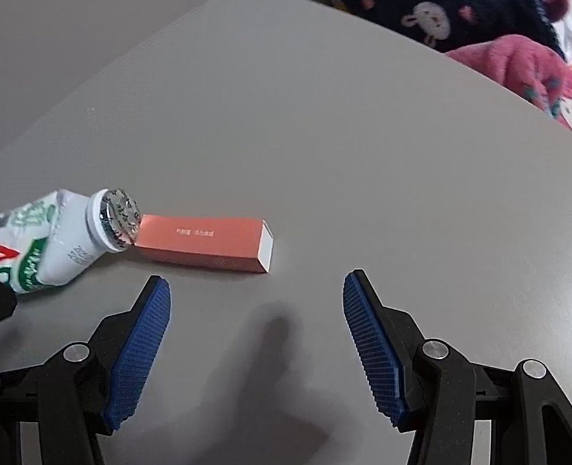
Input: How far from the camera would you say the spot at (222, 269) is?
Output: Its depth is about 17.4 centimeters.
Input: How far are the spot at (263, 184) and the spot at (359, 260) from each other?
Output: I'd say 6.8 centimeters.
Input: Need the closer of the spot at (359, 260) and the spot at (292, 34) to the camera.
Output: The spot at (359, 260) is closer to the camera.
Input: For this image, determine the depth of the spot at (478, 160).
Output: I'd say 17.3 centimeters.
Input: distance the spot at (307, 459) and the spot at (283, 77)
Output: Around 22.9 centimeters.
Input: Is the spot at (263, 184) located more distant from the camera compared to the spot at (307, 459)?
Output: Yes
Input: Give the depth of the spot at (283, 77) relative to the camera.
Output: The depth is 23.4 centimeters.
